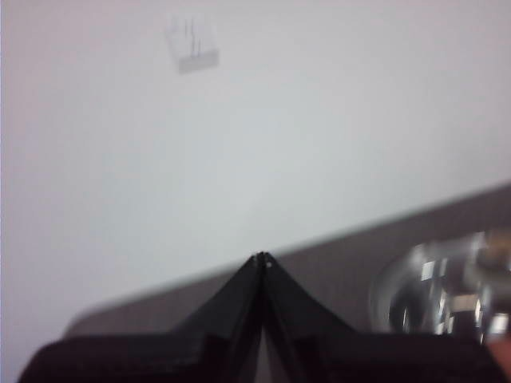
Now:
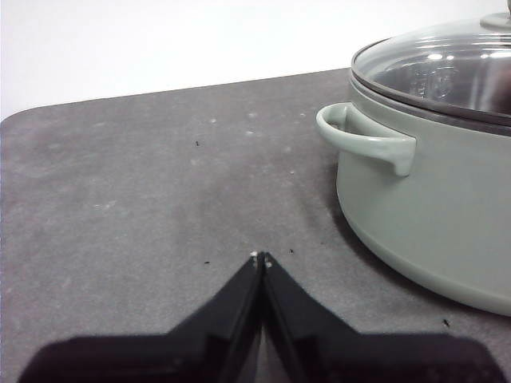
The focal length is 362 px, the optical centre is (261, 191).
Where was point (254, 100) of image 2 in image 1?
hidden
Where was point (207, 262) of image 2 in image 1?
out of view
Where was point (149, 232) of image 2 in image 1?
out of view
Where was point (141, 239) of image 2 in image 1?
out of view
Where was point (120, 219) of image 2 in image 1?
out of view
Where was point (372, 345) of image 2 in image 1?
on the gripper
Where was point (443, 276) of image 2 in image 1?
out of view
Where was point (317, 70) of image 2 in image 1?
[335, 236]
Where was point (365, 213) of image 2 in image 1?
out of view
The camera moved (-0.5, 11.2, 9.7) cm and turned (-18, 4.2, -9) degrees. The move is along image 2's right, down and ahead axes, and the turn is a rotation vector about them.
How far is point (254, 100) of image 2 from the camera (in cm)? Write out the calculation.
In image 1: hidden, so can't triangulate
Estimated depth ≈ 64.4 cm
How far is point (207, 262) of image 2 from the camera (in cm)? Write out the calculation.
In image 1: out of view, so can't triangulate
Estimated depth ≈ 30.9 cm
